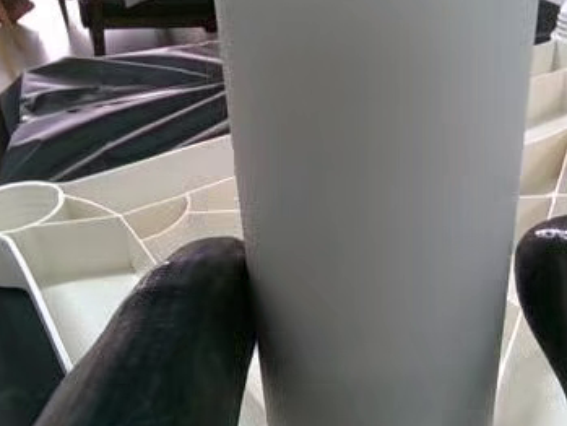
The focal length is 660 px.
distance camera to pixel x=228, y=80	80 millimeters
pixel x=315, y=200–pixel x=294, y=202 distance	3 millimeters
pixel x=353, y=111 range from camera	69 millimeters
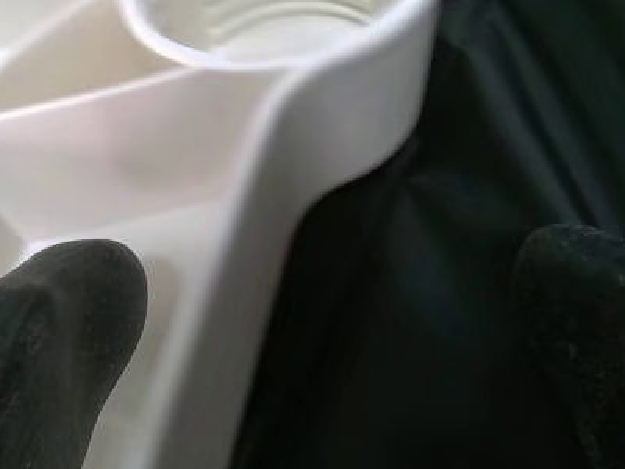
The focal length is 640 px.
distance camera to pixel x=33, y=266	80 millimeters
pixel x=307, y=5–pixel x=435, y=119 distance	36 millimeters
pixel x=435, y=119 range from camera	125 millimeters
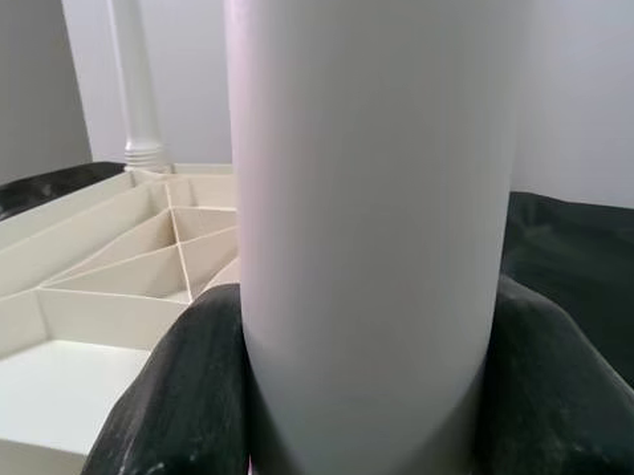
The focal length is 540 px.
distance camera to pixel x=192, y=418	57 millimeters
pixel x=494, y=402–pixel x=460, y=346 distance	10 millimeters
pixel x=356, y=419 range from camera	65 millimeters
